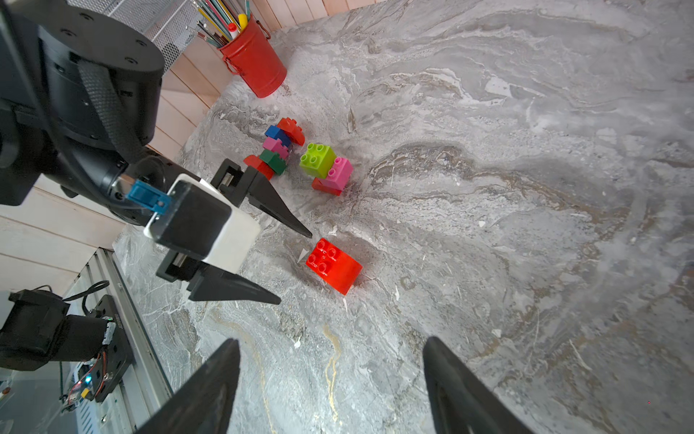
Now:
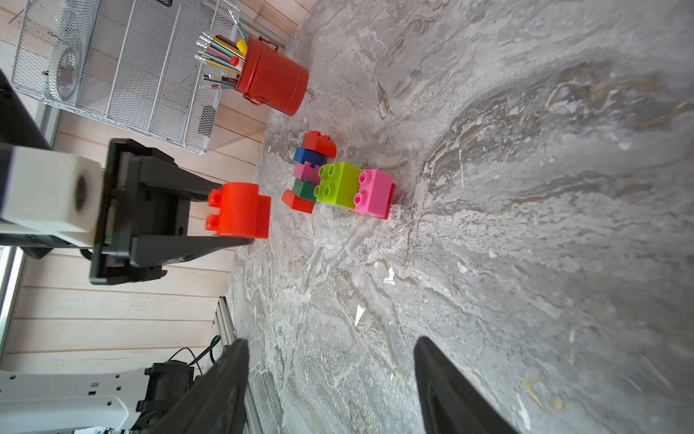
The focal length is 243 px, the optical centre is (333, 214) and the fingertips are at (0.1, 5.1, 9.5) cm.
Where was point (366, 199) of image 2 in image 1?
[336, 175]
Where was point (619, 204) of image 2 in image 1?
[451, 205]
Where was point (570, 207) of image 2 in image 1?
[435, 204]
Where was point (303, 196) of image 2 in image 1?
[270, 164]
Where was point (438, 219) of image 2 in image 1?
[373, 201]
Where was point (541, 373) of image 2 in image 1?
[408, 274]
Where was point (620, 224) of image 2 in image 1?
[450, 213]
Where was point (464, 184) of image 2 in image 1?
[392, 185]
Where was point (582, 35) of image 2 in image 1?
[455, 134]
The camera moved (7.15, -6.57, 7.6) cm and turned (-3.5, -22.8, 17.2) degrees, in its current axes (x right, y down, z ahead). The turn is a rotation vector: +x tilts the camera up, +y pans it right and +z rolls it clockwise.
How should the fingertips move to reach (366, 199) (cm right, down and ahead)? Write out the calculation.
Same point in image 1: (336, 175)
Lens distortion: small
Without the rotation = (336, 175) rotated by (3.5, 22.8, -17.2) degrees = (422, 141)
Parallax in y = 141 - 199 = -58 px
Pixels from centre = 141 - 214 = -73 px
Depth = (focal length * move down - pixels from centre * move ahead) / parallax = (243 * (-6.57) - (-73) * 7.6) / (-58) = (-1596.51 - (-554.8)) / (-58) = -1041.71 / (-58) = 18.0 cm
Right of the camera = (x - centre x) * depth / focal length = (366 - 333) * 18.0 / 243 = 2.4 cm
Down from the camera = (y - centre y) * depth / focal length = (199 - 214) * 18.0 / 243 = -1.1 cm
Offset = (right, down, depth) - fingertips = (2.4, -1.1, 18.0) - (0.1, 5.1, 9.5) = (2.3, -6.2, 8.5) cm
Would the fingertips close on that exact spot? no
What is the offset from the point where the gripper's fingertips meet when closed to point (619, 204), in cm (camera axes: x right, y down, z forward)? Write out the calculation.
Same point in image 1: (451, 205)
Lens distortion: small
Without the rotation = (451, 205) rotated by (3.5, 22.8, -17.2) degrees = (595, 119)
Parallax in y = 119 - 204 = -85 px
Pixels from centre = 119 - 214 = -95 px
Depth = (focal length * move down - pixels from centre * move ahead) / parallax = (243 * (-6.57) - (-95) * 7.6) / (-85) = (-1596.51 - (-722)) / (-85) = -874.51 / (-85) = 10.3 cm
Right of the camera = (x - centre x) * depth / focal length = (619 - 333) * 10.3 / 243 = 12.1 cm
Down from the camera = (y - centre y) * depth / focal length = (204 - 214) * 10.3 / 243 = -0.4 cm
Offset = (right, down, depth) - fingertips = (12.1, -0.4, 10.3) - (0.1, 5.1, 9.5) = (12.0, -5.5, 0.8) cm
Would the fingertips close on that exact spot? no
